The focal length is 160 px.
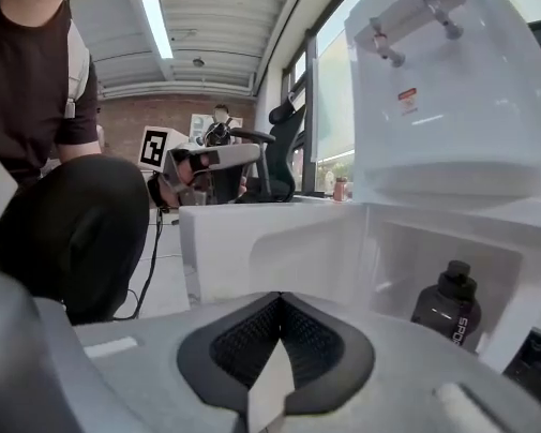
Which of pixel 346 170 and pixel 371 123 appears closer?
pixel 371 123

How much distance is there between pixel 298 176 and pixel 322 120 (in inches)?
28.06

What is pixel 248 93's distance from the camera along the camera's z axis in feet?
9.688

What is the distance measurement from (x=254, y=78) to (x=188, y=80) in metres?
1.445

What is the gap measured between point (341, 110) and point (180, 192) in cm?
142.8

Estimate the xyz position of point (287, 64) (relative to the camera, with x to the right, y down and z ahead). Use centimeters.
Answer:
(23.5, -250.3, 207.5)

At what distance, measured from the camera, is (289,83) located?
7.002 ft

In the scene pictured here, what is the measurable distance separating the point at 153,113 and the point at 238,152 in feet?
13.344

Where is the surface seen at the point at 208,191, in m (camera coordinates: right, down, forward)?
(-0.105, -0.042, 0.265)

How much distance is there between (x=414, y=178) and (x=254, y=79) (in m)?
3.884

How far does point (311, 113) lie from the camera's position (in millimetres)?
1512

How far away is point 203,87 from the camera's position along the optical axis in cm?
269.4

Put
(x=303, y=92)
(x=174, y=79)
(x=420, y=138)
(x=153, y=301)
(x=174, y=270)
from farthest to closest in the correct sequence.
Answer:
(x=174, y=79), (x=303, y=92), (x=174, y=270), (x=153, y=301), (x=420, y=138)

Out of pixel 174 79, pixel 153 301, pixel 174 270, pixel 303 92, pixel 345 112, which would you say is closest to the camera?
pixel 153 301

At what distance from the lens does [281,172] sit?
39.89 inches

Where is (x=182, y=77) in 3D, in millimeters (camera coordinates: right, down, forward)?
(-1912, -2898, 2587)

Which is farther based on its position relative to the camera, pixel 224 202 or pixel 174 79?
pixel 174 79

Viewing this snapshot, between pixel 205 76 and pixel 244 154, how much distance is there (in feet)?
13.111

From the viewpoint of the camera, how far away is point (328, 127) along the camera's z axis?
1338 mm

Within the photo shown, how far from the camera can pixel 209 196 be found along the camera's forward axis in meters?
0.267

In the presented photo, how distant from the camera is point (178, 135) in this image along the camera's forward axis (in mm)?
217

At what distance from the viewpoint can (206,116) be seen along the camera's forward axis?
2.974m

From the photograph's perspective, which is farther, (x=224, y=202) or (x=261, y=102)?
(x=261, y=102)
